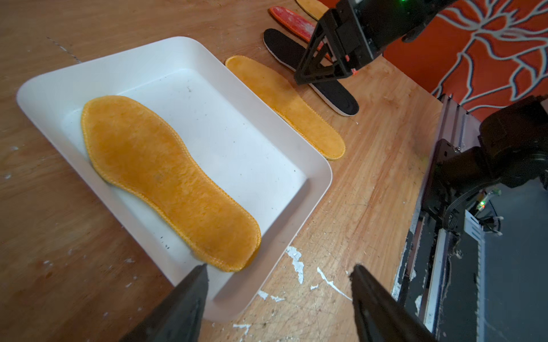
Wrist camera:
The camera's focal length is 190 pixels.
- Which fits the blank to make this false, closer to or farther from: 'the black insole at <286, 49> is ___ the camera than the amber fleece insole at <139, 156>'?
- Closer to
- Hauling the black insole at <286, 49> over to the amber fleece insole at <139, 156>, which side of the black insole at <286, 49> is the leading side, left or right?
- Left
- Would the amber fleece insole at <139, 156> appear on the right or left if this photo were shown unmirrored?
- Left
- After a quarter turn clockwise of the image, which of the amber fleece insole at <139, 156> or the black insole at <286, 49> lies closer to the left edge?
- The amber fleece insole
